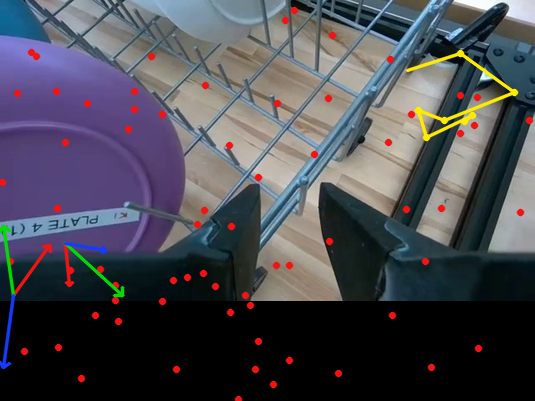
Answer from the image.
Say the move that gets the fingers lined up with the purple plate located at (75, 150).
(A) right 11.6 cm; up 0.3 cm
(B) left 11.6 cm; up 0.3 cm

B

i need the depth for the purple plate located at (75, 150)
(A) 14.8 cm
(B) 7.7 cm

A

